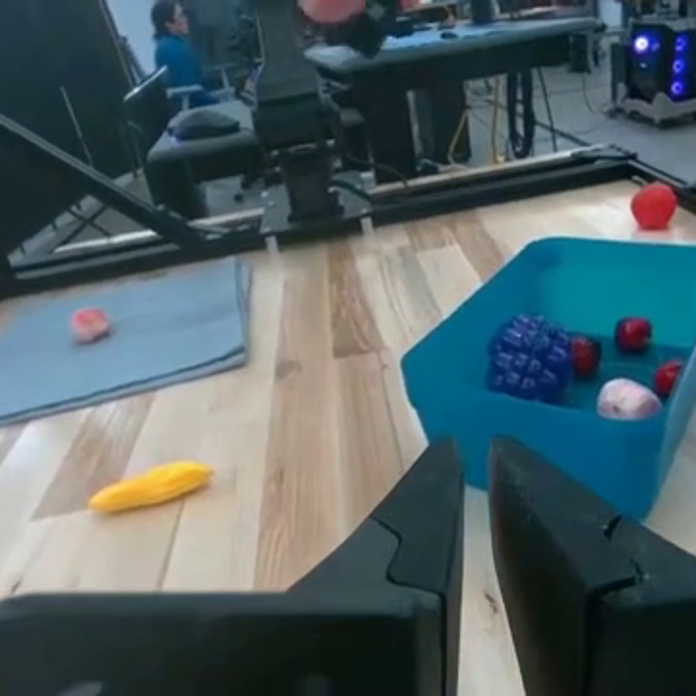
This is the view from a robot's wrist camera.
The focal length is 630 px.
- Would it be wrong to say the gripper is to the left of the small red fruit at pixel (633, 331) in the wrist camera image? Answer in JSON.
- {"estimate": "no"}
- If the gripper needs to reach the dark red fruit at pixel (586, 347), does it go right or left from the camera's viewpoint? Answer in JSON.
- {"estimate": "right"}
